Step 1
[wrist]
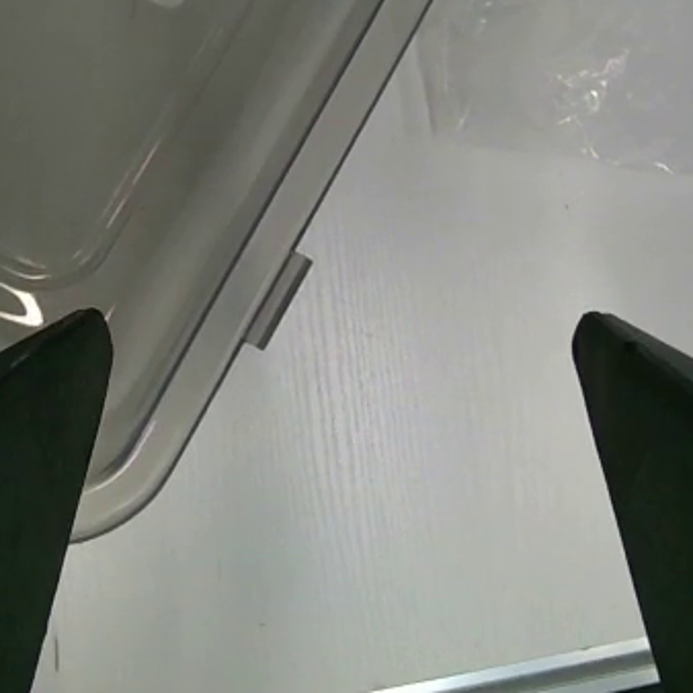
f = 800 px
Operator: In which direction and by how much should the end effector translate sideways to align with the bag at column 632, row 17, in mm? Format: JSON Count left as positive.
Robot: {"left_mm": -136}
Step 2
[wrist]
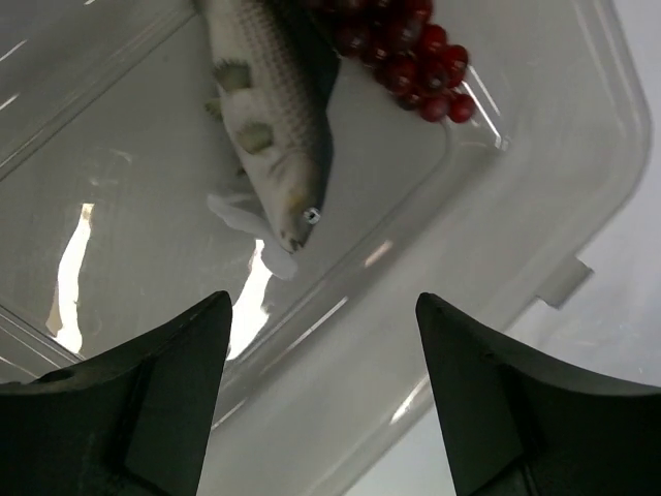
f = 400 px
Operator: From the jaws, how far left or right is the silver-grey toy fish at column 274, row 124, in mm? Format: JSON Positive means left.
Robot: {"left_mm": 30}
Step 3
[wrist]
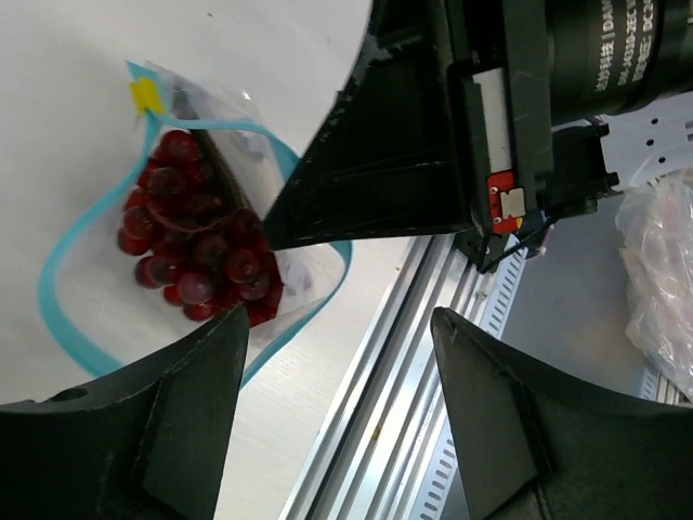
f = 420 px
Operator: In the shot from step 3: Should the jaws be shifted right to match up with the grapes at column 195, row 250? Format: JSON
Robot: {"answer": false}
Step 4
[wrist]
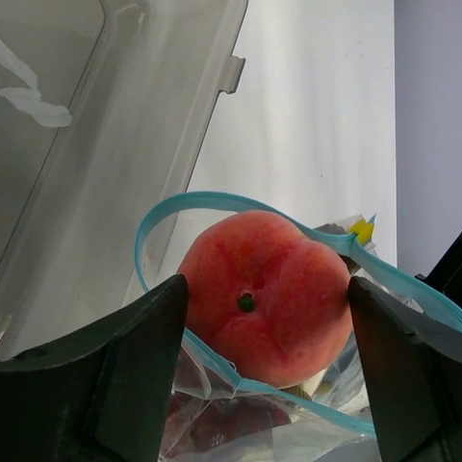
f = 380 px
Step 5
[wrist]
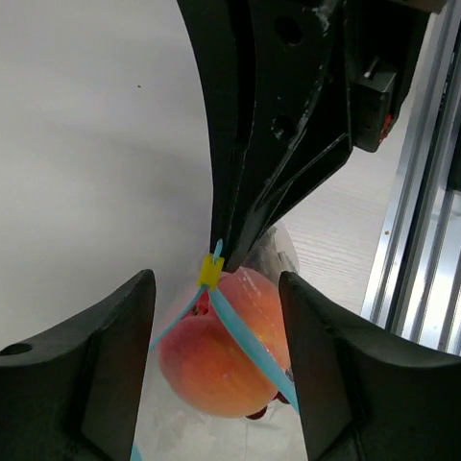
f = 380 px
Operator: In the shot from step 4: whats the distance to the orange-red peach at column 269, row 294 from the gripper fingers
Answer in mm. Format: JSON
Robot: {"answer_mm": 10}
